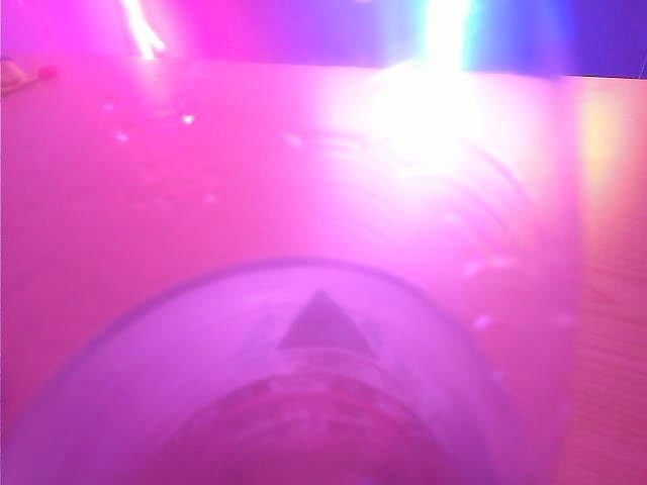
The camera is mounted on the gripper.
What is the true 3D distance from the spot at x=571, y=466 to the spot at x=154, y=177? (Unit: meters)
About 0.386 m.
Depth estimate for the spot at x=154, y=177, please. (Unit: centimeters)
About 42.8 cm.
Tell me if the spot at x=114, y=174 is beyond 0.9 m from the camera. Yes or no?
No.
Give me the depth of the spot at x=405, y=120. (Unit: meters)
About 0.472 m.
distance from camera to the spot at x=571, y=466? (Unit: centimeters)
About 17.7 cm.
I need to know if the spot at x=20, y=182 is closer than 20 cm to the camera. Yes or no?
No.
